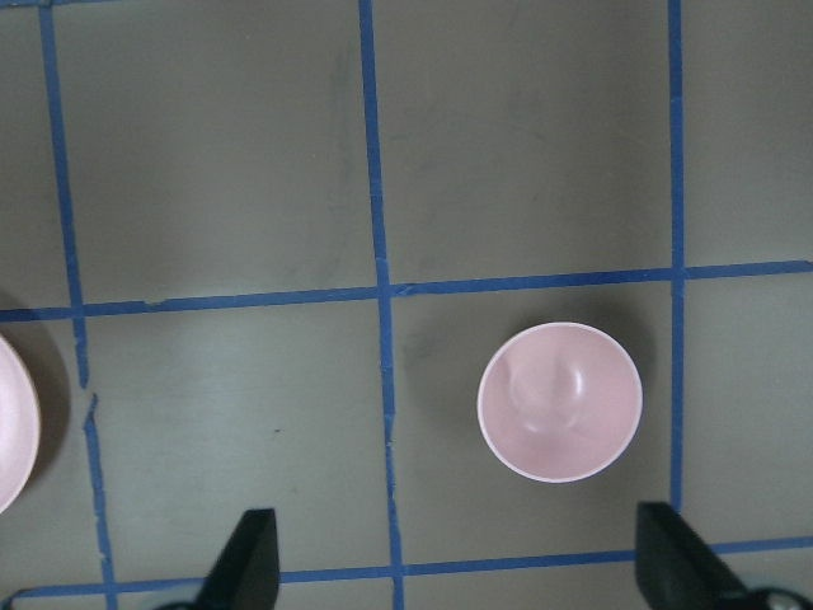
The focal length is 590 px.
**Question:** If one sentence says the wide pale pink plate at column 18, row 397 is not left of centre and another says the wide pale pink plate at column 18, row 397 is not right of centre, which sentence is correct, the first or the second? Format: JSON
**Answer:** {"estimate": "the second"}

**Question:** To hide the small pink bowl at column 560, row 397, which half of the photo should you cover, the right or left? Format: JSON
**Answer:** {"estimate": "right"}

